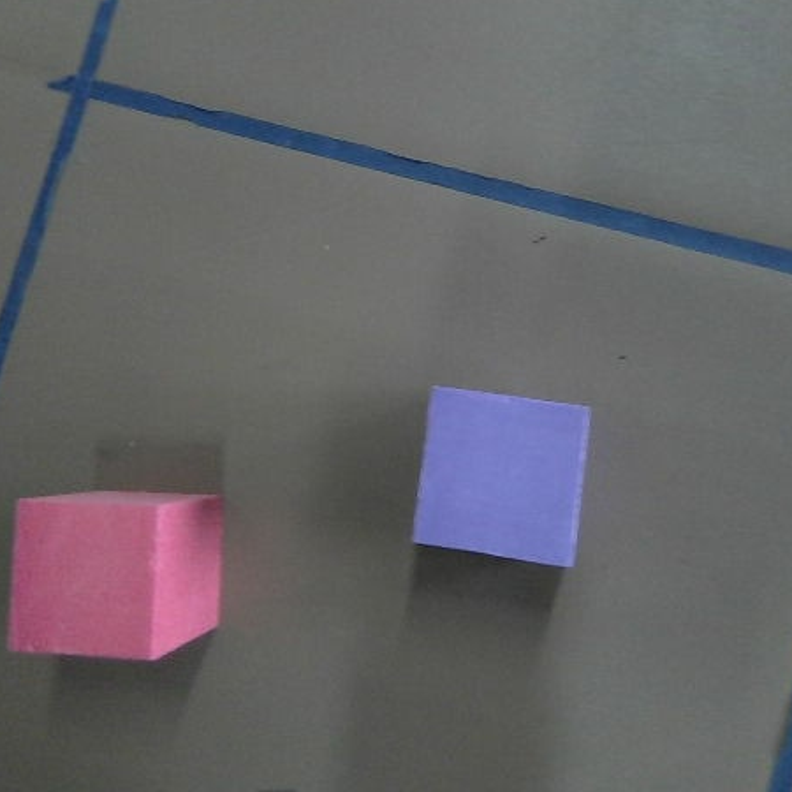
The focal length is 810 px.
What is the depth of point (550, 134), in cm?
37.2
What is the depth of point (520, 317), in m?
0.367
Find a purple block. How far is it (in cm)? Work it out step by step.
Pixel: (502, 456)
Edges: (423, 466), (582, 487)
Size in the image = sqrt((582 - 423)**2 + (487 - 466)**2) = 160 px
Real size ~ 6.0 cm
Distance from the camera = focal length * real size / size in the image = 810 * 6.0 / 160 = 30.4 cm
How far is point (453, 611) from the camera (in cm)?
36.1
